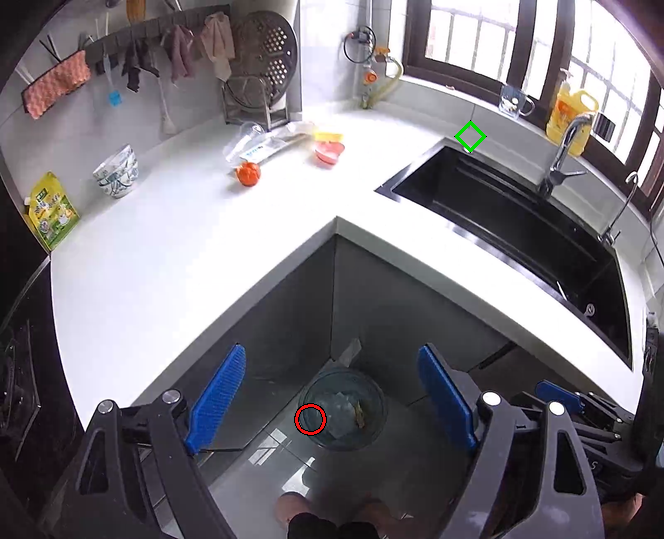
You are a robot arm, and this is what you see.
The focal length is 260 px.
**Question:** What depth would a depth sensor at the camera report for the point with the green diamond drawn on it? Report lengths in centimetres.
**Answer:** 60.5

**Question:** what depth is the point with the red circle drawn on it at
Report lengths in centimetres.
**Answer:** 73.5

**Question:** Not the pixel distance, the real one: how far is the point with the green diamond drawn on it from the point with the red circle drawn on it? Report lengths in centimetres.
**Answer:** 103.2

